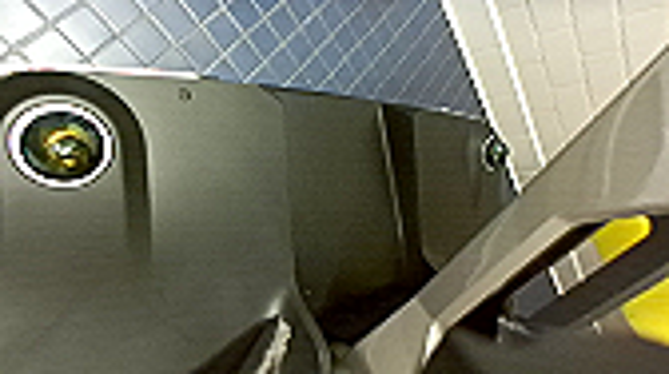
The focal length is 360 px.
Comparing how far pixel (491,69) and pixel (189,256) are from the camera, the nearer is pixel (189,256).
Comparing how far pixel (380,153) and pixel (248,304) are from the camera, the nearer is pixel (248,304).
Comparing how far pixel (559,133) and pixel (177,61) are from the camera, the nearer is pixel (177,61).
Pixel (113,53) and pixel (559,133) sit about 41.3 in from each other.
